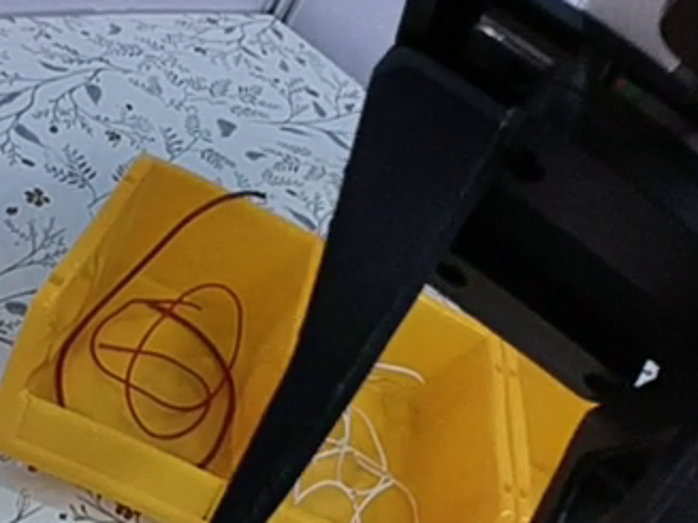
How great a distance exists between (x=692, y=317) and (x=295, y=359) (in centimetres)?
6.4

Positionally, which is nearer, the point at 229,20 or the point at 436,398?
the point at 436,398

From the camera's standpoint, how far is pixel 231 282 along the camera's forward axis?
1.389 ft

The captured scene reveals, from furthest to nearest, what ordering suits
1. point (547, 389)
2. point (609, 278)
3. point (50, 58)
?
point (50, 58)
point (547, 389)
point (609, 278)

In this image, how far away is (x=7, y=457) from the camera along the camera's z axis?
300 mm

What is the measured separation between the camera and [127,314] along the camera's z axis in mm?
398

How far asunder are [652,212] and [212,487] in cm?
24.5

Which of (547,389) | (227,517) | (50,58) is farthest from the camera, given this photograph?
(50,58)

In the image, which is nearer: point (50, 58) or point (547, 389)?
point (547, 389)

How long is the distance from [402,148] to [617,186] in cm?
3.2

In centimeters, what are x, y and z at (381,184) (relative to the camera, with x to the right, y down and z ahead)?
(0.4, -1.1, 10.0)

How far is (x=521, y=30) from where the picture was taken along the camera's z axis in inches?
4.45

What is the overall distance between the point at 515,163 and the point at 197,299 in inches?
13.45

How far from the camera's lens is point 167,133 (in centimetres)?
56.6

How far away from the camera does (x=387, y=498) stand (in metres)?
0.400

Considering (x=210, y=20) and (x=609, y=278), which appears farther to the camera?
(x=210, y=20)

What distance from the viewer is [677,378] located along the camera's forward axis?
117 mm

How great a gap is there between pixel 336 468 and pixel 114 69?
403mm

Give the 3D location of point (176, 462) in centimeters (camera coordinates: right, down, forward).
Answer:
(-7.3, 8.5, 29.5)

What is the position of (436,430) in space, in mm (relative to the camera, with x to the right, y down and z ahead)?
(54, 101, 431)

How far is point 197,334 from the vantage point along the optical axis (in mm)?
413

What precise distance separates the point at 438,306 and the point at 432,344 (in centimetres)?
2.8

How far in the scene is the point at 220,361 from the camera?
1.338 feet
